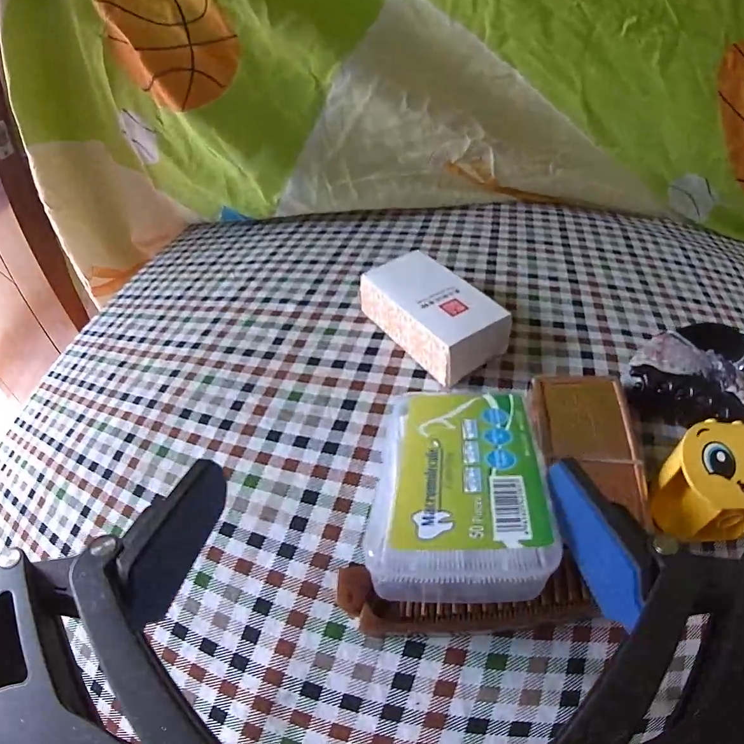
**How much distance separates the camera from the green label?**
approx. 4.1 in

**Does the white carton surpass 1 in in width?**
yes

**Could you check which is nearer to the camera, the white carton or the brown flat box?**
the brown flat box

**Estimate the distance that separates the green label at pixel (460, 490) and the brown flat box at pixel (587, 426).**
approx. 2.6 in

